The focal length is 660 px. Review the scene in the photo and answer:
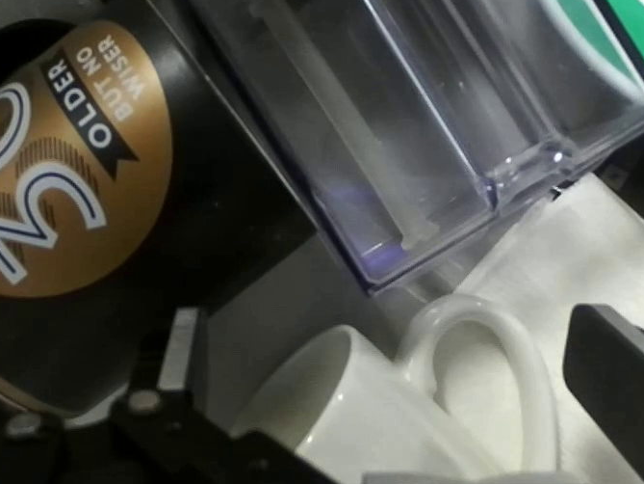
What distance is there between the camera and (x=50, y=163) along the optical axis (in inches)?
5.79

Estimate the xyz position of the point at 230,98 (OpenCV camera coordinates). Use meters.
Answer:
(-0.022, -0.033, 0.153)

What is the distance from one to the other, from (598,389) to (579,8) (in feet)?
0.30

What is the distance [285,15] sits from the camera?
0.18 meters

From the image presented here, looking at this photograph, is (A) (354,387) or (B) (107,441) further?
(A) (354,387)

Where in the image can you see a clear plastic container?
[359, 94]

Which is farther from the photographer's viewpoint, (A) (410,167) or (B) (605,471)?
(B) (605,471)

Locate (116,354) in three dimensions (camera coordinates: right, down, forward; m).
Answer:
(-0.054, 0.029, 0.168)

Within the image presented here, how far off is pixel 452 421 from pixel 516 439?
0.03 m

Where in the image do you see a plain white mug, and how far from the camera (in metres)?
[379,427], 0.179 metres

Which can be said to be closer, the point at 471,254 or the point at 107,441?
the point at 107,441

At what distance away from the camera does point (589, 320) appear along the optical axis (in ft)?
0.52

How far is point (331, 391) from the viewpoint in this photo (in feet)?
0.59

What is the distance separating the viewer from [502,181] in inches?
6.72

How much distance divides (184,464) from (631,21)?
0.17 metres

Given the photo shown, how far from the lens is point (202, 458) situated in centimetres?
9.4

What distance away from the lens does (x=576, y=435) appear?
221 mm

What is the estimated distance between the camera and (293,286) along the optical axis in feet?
0.78

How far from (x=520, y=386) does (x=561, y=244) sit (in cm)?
4.6
